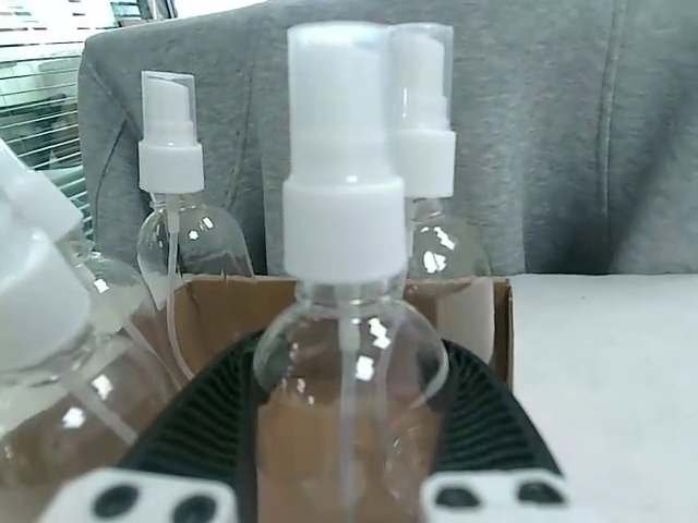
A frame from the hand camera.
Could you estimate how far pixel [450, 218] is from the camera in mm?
133

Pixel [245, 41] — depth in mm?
304

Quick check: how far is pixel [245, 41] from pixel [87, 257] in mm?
205

